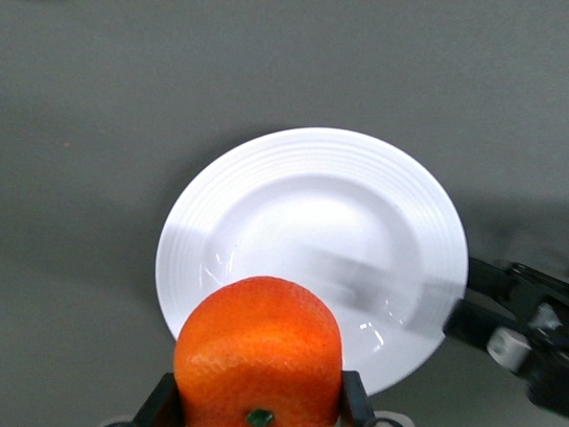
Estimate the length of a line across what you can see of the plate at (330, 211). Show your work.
Physical span ≈ 21.7 cm
Edges: (173, 207), (464, 292)
Span in pixels = √((464 - 173)² + (292 - 207)²) = 303 px
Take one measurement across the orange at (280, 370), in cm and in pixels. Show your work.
Physical span ≈ 5.9 cm
Edges: (173, 370), (340, 370)
Span in pixels = 340 - 173 = 167 px
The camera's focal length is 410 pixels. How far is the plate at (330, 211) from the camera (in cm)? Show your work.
Distance from the camera = focal length × physical span / span in pixels = 410 × 21.7 / 303 = 29.4 cm
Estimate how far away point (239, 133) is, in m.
0.281
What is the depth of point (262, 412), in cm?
13.4
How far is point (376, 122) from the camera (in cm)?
27.9
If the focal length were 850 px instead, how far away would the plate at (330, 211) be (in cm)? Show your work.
Distance from the camera = focal length × physical span / span in pixels = 850 × 21.7 / 303 = 60.9 cm
